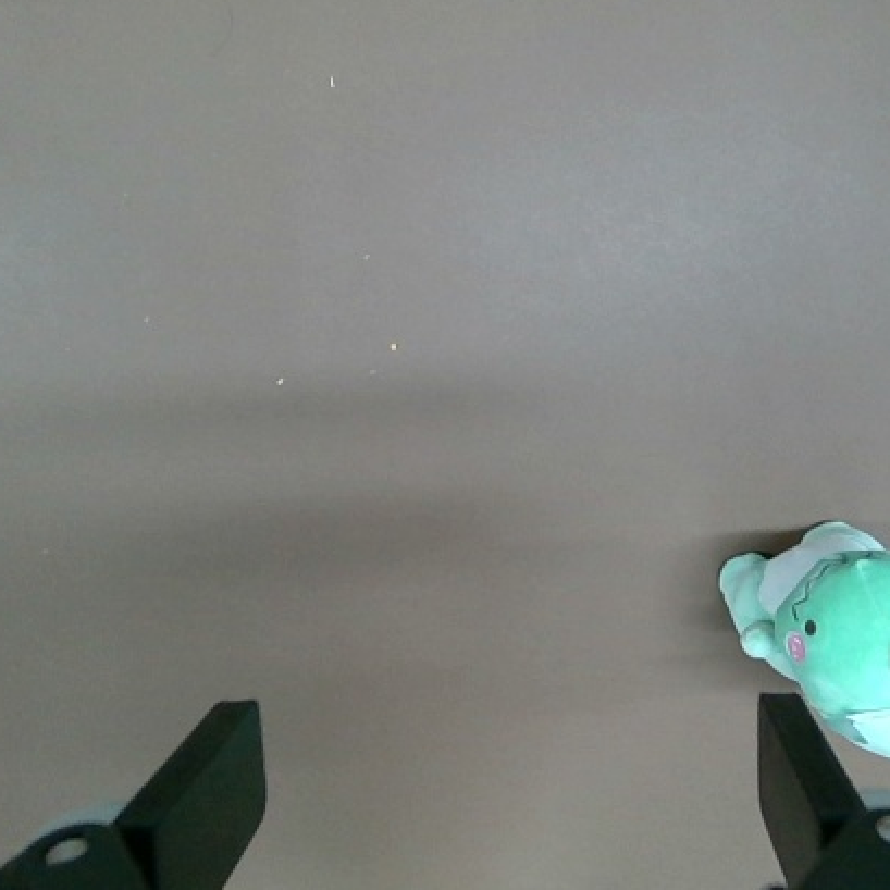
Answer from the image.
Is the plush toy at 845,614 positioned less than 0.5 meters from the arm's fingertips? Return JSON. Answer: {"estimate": true}
